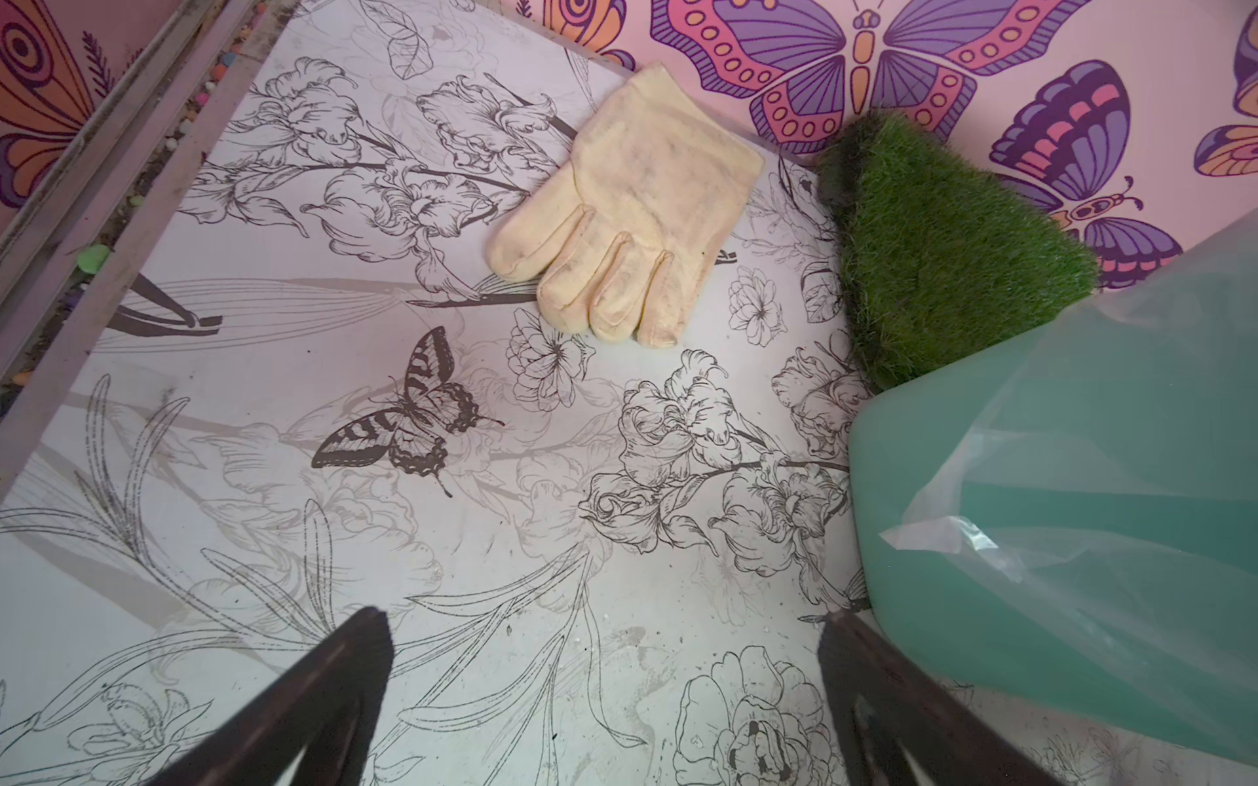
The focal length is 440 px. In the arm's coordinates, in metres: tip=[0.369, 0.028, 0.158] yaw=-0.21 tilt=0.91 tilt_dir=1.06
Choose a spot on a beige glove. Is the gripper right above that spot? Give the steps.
Beige glove: pixel (626, 222)
Going straight down, the gripper lands at: (504, 600)
Error right in the image ≈ 0.065 m
Error up in the image ≈ 0.233 m
Image right, in the arm's axes = (cos(yaw), sin(yaw)) = (cos(-0.21), sin(-0.21)) = (0.978, -0.208)
Image up, in the arm's axes = (-sin(yaw), cos(yaw)) = (0.208, 0.978)
Move = error right × image right + error up × image up = 0.065 × (0.978, -0.208) + 0.233 × (0.208, 0.978) = (0.112, 0.214) m
Target = tip + move = (0.369, 0.028) + (0.112, 0.214) = (0.481, 0.242) m
Distance to move = √(0.112² + 0.214²) = 0.242 m
Lined up (within 0.02 m)? 0.242 ≥ 0.02, so no
